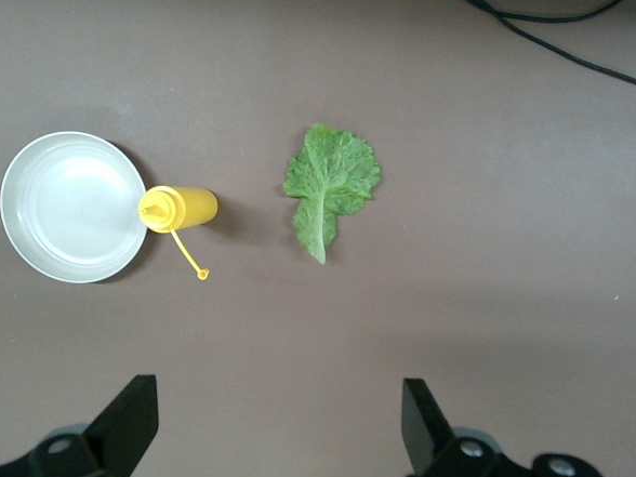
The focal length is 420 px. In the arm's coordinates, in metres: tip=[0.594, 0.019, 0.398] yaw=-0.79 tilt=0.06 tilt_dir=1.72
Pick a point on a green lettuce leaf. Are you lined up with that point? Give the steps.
Green lettuce leaf: at (333, 173)
Going straight down, the gripper lands at: (313, 257)
Gap right in the image ≈ 0.027 m
Gap up in the image ≈ 0.105 m
Image right, in the arm's axes = (cos(yaw), sin(yaw)) = (cos(-0.79), sin(-0.79)) = (0.704, -0.710)
Image up, in the arm's axes = (-sin(yaw), cos(yaw)) = (0.710, 0.704)
Move = gap right · image right + gap up · image up = 0.027 · (0.704, -0.710) + 0.105 · (0.710, 0.704) = (0.094, 0.055) m
Target = tip + move = (0.594, 0.019) + (0.094, 0.055) = (0.688, 0.074) m
Distance to move = √(0.094² + 0.055²) = 0.109 m
Lined up (within 0.02 m)? 0.109 ≥ 0.02, so no
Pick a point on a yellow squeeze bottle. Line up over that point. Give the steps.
Yellow squeeze bottle: at (170, 209)
Going straight down, the gripper lands at: (313, 257)
Gap right in the image ≈ -0.137 m
Gap up in the image ≈ 0.067 m
Image right, in the arm's axes = (cos(yaw), sin(yaw)) = (cos(-0.79), sin(-0.79)) = (0.704, -0.710)
Image up, in the arm's axes = (-sin(yaw), cos(yaw)) = (0.710, 0.704)
Move = gap right · image right + gap up · image up = -0.137 · (0.704, -0.710) + 0.067 · (0.710, 0.704) = (-0.049, 0.144) m
Target = tip + move = (0.594, 0.019) + (-0.049, 0.144) = (0.545, 0.163) m
Distance to move = √((-0.049)² + 0.144²) = 0.152 m
Lined up already (within 0.02 m)? 0.152 ≥ 0.02, so no
